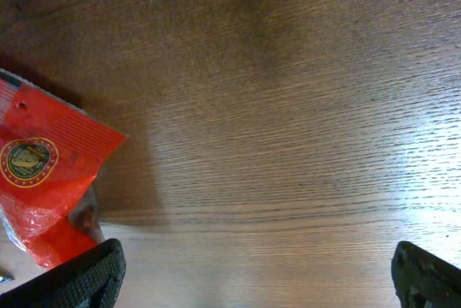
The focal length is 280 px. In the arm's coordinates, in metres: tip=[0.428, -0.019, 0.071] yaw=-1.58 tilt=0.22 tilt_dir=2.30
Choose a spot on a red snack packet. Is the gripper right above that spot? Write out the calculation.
Red snack packet: at (49, 145)
Going straight down, the gripper lands at: (279, 140)
Gap right in the picture ≈ -0.119 m
Gap up in the picture ≈ 0.005 m
Picture right, in the arm's axes = (cos(yaw), sin(yaw)) = (cos(-1.58), sin(-1.58)) = (-0.009, -1.000)
Picture up, in the arm's axes = (-sin(yaw), cos(yaw)) = (1.000, -0.009)
Move = gap right * picture right + gap up * picture up = -0.119 * (-0.009, -1.000) + 0.005 * (1.000, -0.009) = (0.006, 0.119) m
New position = tip + move = (0.428, -0.019) + (0.006, 0.119) = (0.434, 0.100) m
Distance to move = sqrt(0.006^2 + 0.119^2) = 0.119 m
Lined up (within 0.02 m)? 0.119 >= 0.02, so no
